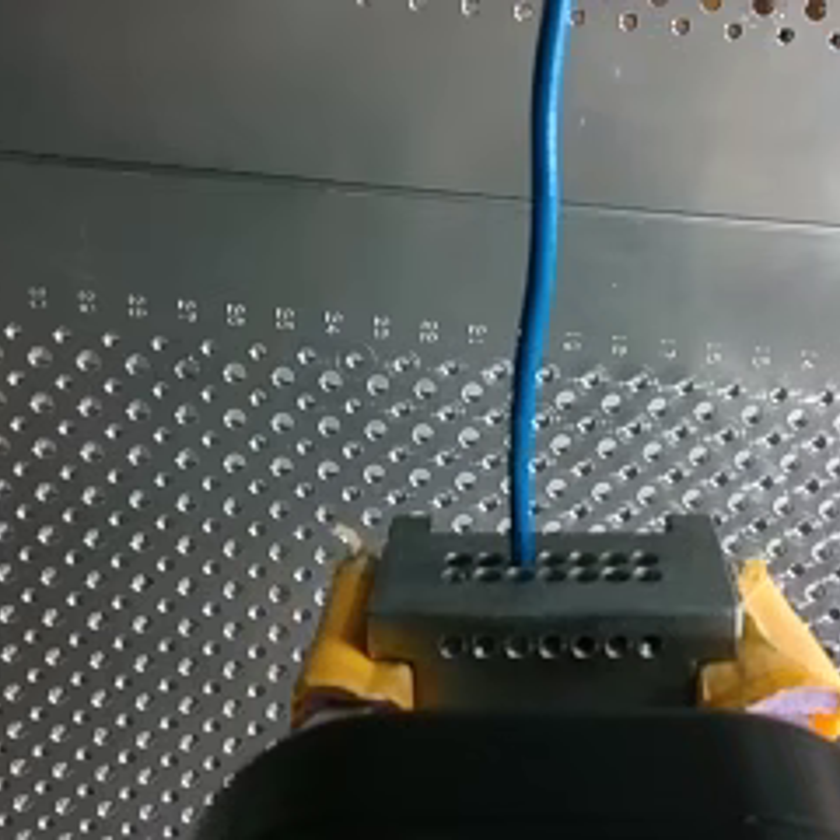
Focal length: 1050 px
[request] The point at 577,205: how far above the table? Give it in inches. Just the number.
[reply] 0.0
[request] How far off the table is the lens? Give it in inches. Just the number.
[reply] 17.1
